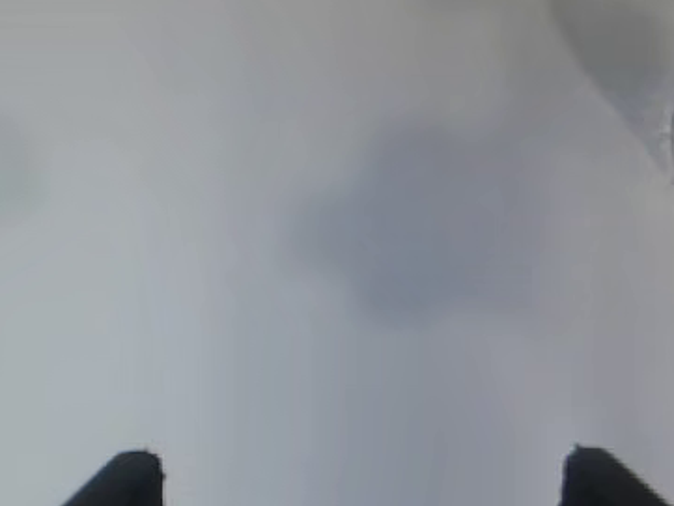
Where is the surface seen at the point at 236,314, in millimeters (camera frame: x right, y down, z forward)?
(-32, 19, 287)

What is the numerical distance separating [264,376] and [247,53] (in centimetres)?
10.3

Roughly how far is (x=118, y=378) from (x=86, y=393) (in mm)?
10

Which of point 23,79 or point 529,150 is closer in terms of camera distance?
point 23,79

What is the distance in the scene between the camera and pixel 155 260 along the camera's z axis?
0.285 meters

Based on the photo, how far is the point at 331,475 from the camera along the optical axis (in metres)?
0.288

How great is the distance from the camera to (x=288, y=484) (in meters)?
0.285

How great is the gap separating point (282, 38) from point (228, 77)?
2.2 centimetres

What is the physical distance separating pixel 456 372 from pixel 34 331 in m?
0.132

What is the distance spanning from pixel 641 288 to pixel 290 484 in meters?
0.137

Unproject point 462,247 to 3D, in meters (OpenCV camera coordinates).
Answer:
(0.042, -0.002, 0.304)

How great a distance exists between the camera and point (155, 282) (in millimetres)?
284

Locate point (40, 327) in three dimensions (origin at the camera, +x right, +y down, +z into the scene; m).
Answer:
(-0.089, 0.022, 0.276)

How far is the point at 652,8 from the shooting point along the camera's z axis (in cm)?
32.8

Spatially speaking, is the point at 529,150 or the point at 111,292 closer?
the point at 111,292

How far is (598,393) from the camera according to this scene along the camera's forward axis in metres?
0.308

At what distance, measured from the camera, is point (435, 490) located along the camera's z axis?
294mm

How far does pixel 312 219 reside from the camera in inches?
11.63

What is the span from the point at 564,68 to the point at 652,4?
4.2 cm

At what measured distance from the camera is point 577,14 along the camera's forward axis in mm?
322
